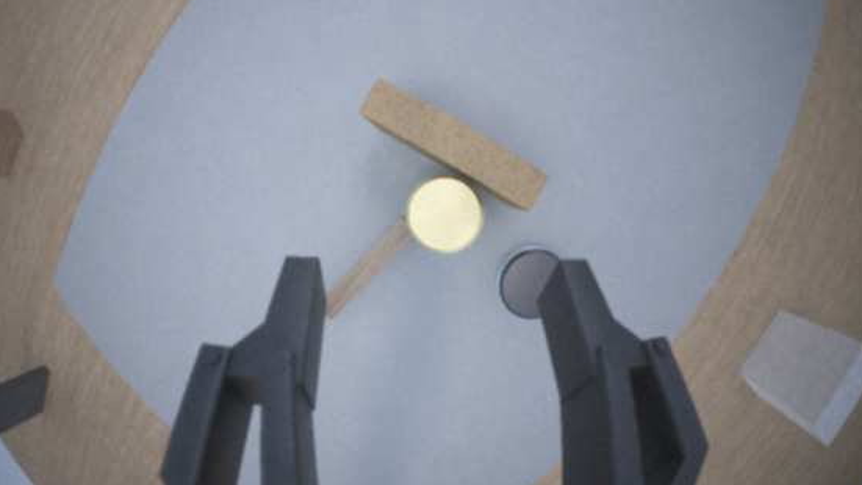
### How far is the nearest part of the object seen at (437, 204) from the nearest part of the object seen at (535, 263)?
roughly 2.2in

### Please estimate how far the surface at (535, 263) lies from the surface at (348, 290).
roughly 8.9in

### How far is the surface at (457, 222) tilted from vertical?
roughly 90 degrees

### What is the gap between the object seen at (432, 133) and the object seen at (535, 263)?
roughly 2.0in

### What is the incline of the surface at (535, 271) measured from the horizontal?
roughly 0 degrees

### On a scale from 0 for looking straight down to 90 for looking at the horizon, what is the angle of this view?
roughly 8 degrees

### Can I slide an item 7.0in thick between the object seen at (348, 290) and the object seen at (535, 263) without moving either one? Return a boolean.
false

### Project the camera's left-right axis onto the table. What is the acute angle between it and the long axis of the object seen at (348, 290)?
roughly 46 degrees

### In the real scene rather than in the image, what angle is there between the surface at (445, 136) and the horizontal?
roughly 0 degrees

